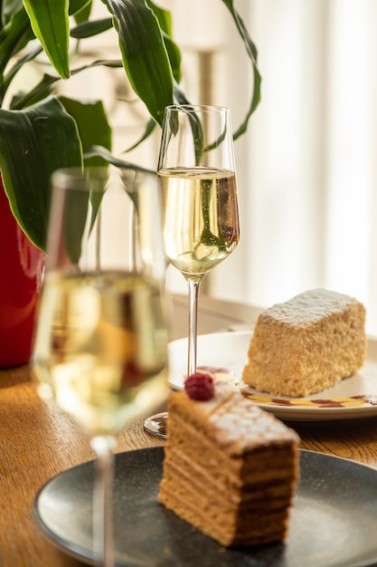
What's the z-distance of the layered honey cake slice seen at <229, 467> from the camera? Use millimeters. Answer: 654 mm.
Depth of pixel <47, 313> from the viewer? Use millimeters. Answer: 592 mm.
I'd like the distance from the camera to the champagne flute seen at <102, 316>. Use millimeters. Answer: 580 mm.
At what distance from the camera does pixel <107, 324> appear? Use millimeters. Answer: 580 mm.
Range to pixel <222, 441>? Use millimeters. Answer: 655 mm.
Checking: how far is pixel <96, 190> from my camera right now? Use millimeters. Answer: 578 mm.
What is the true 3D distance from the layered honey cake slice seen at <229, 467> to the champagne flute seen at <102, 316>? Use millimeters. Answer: 115 mm.
